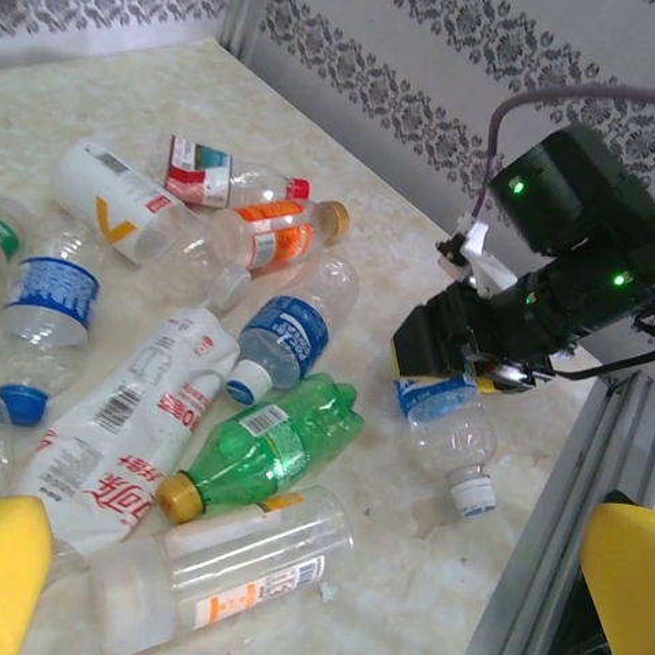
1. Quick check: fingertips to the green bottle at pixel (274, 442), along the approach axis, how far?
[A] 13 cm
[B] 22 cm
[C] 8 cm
[B] 22 cm
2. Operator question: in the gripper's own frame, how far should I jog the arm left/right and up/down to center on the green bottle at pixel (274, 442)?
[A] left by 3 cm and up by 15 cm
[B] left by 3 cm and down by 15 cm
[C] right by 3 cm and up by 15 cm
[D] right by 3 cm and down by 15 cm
[B] left by 3 cm and down by 15 cm
